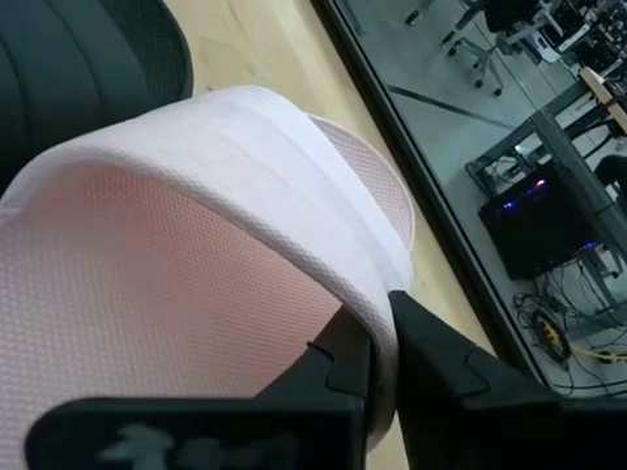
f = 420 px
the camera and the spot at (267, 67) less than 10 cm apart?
nope
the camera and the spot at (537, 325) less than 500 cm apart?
yep
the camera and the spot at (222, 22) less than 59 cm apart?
yep
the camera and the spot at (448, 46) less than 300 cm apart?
nope
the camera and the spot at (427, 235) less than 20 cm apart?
nope
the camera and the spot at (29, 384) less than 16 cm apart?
yep
